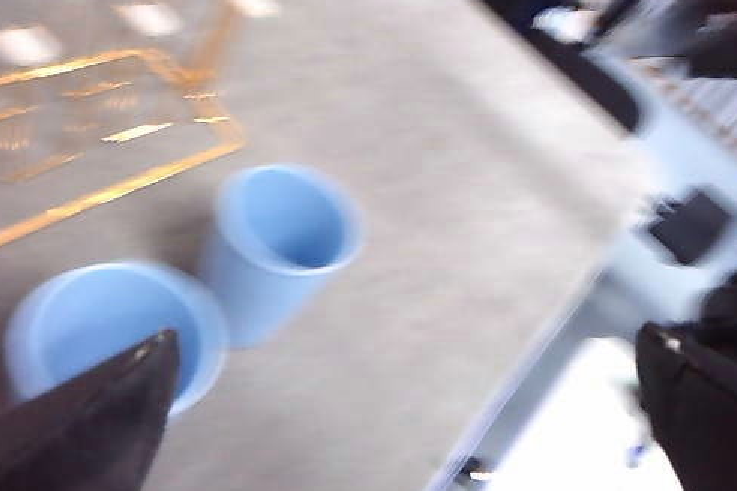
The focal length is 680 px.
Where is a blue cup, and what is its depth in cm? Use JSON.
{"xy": [285, 233], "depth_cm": 46.7}
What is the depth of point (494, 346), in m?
0.562
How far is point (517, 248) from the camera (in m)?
0.664
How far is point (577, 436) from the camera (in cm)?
54.8
